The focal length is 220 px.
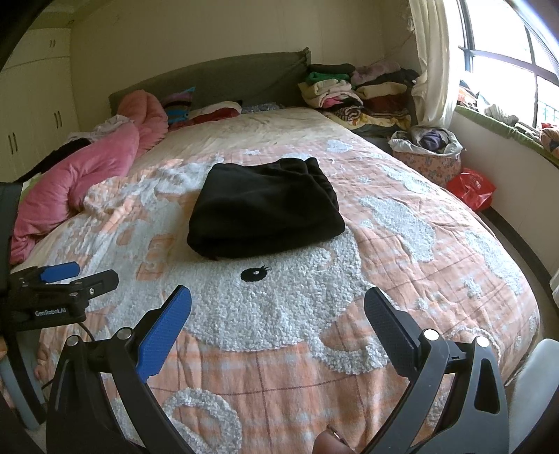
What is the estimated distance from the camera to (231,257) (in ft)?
0.886

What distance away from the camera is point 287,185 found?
11.27 inches

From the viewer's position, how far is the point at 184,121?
152.7cm

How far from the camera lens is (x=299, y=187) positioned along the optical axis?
0.265 meters

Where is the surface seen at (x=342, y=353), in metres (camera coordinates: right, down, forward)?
(0.057, 0.110, 0.161)

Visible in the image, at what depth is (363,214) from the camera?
1.042 ft

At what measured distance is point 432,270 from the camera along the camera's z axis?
0.714ft

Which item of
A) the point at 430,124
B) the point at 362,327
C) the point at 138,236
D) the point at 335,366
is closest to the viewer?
the point at 335,366

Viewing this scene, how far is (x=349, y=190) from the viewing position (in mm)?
393

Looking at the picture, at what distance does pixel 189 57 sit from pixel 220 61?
384 mm

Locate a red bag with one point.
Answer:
(472, 188)

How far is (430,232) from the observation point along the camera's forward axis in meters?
0.270

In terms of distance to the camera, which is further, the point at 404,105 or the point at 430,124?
the point at 404,105

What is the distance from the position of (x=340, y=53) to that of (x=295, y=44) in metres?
0.501

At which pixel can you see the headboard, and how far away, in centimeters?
(223, 80), 159.4 centimeters

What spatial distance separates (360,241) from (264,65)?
206.4 cm

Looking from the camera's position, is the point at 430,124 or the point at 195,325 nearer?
the point at 195,325

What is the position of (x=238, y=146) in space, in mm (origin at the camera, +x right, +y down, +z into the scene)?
(-147, -307, 746)

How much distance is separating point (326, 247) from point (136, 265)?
272mm
